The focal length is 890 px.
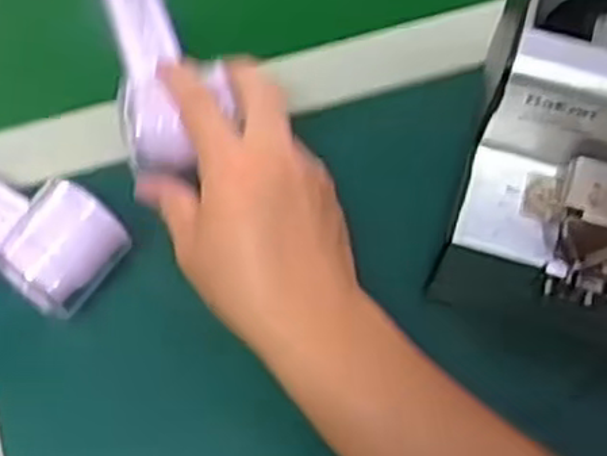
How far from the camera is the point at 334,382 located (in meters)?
0.416

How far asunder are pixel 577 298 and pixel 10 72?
413mm

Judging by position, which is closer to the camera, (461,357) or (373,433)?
(373,433)

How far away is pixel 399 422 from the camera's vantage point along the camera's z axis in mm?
418

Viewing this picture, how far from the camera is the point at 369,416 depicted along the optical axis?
41.6 centimetres

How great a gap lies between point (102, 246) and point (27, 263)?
0.041 m

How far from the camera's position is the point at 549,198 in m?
0.443

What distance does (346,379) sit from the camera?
16.37 inches

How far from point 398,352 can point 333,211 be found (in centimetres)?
7.4

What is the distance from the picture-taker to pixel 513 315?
0.476 m

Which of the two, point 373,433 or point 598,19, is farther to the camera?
point 598,19

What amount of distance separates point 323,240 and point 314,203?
0.058 feet

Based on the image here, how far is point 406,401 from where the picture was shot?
42.1cm

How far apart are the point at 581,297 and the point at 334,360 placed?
129 mm

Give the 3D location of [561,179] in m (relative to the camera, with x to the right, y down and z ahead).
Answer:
(0.124, -0.023, 0.448)

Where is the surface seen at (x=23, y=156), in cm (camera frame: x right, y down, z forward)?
(-17.2, -4.4, 53.9)

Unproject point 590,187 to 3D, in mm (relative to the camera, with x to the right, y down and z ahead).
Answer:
(131, -18, 429)

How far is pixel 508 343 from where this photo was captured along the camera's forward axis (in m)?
0.490

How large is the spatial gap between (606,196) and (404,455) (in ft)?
0.494

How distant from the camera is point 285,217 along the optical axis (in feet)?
1.376
